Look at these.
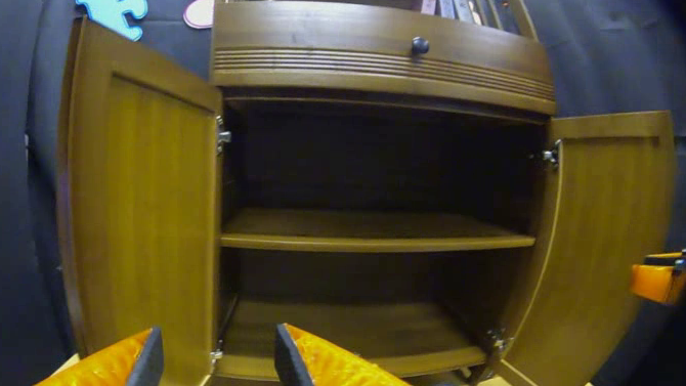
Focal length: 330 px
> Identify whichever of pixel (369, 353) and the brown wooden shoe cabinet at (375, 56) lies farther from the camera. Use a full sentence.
Between pixel (369, 353) and the brown wooden shoe cabinet at (375, 56), the greater distance from the camera belongs to pixel (369, 353).
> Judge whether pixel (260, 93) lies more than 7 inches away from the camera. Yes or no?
yes
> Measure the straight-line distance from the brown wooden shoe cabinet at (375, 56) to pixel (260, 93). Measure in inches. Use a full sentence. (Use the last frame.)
Between the brown wooden shoe cabinet at (375, 56) and pixel (260, 93), the distance is 6.4 inches.
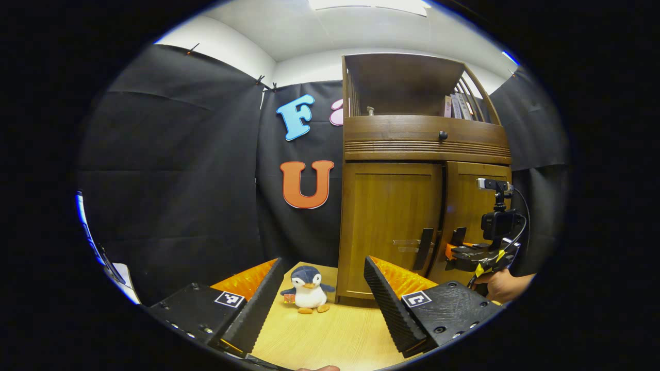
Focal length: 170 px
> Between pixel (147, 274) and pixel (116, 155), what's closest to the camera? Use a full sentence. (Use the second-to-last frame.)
Of pixel (147, 274) and pixel (116, 155), nearest the camera position is pixel (116, 155).
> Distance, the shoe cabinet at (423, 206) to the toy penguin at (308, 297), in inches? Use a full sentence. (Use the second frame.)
The actual distance between the shoe cabinet at (423, 206) and the toy penguin at (308, 297) is close to 19.0 inches.
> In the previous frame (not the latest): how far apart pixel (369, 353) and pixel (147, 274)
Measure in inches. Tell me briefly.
The Euclidean distance from pixel (369, 353) to pixel (147, 274) measures 19.8 inches.
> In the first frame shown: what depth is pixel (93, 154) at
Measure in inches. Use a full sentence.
As far as I can tell, pixel (93, 154) is 6.0 inches from the camera.
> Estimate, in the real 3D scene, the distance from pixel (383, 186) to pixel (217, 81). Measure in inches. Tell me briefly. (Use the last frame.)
Pixel (383, 186) and pixel (217, 81) are 41.9 inches apart.
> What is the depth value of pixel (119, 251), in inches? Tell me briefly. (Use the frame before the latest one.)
From the lens, pixel (119, 251) is about 7.4 inches away.
